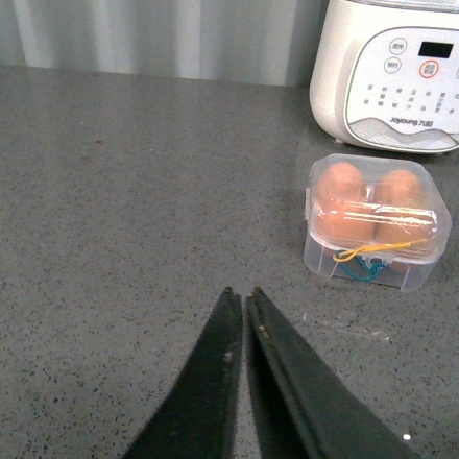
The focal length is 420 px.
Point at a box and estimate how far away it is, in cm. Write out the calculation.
Pixel: (378, 216)
Edge pixels: (306, 209), (449, 233)
Size in pixels = √((449 − 306)² + (233 − 209)²) = 145 px
Real size ≈ 10.3 cm
Depth = focal length × real size ÷ size in pixels = 420 × 10.3 ÷ 145 = 29.8 cm
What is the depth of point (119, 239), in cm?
35.7
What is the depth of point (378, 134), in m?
0.479
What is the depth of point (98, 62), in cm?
74.7
